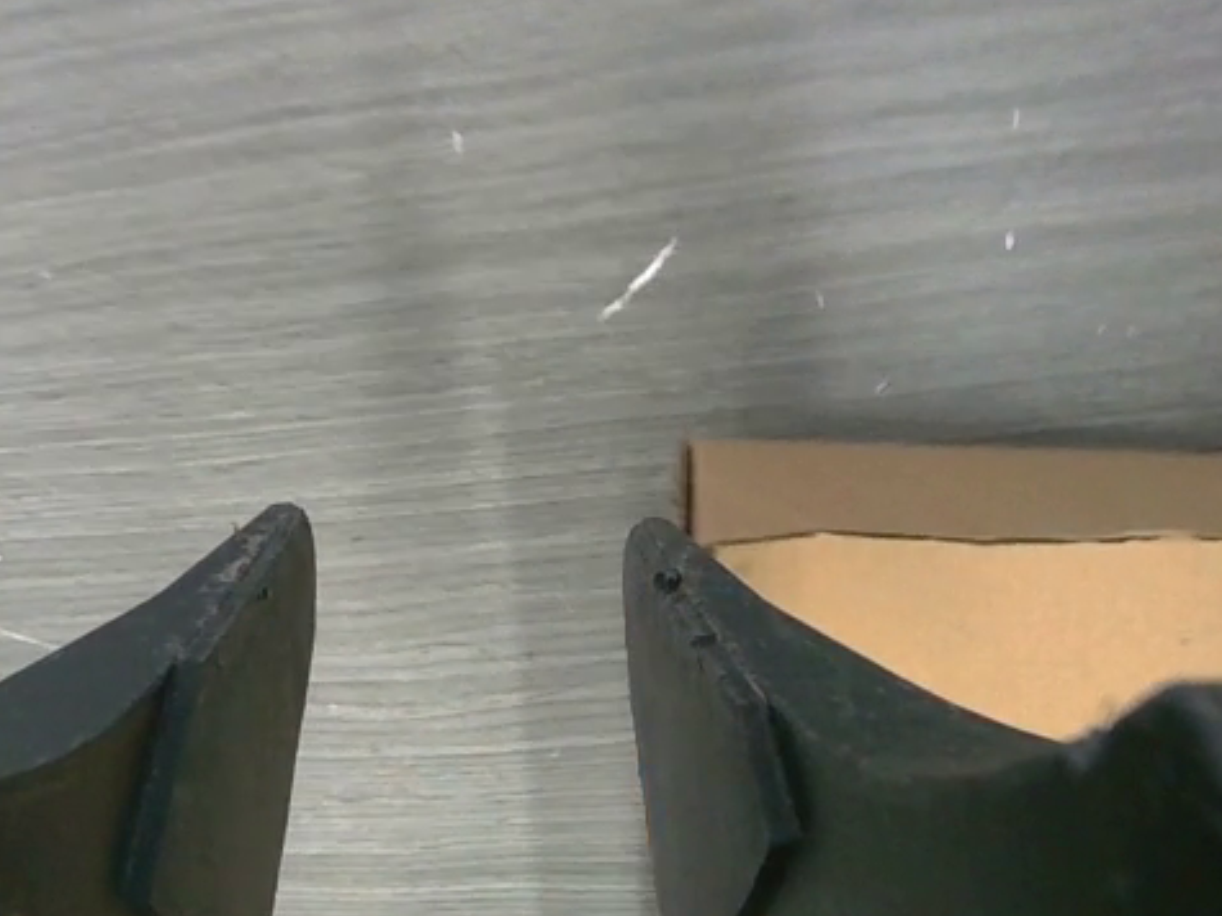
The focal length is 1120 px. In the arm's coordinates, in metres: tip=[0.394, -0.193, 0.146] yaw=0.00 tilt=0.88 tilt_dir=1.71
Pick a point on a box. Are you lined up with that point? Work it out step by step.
Box: pixel (1053, 580)
Going straight down, the gripper lands at: (558, 473)
Gap right in the picture ≈ 0.113 m
Gap up in the picture ≈ -0.024 m
Picture right, in the arm's axes = (cos(yaw), sin(yaw)) = (cos(0.00), sin(0.00)) = (1.000, 0.000)
Picture up, in the arm's axes = (-sin(yaw), cos(yaw)) = (0.000, 1.000)
Move = gap right · picture right + gap up · picture up = 0.113 · (1.000, 0.000) + (-0.024) · (0.000, 1.000) = (0.113, -0.024) m
Goal = tip + move = (0.394, -0.193) + (0.113, -0.024) = (0.507, -0.217) m
Length of the move = √(0.113² + (-0.024)²) = 0.116 m
Lined up (within 0.02 m)? 0.116 ≥ 0.02, so no
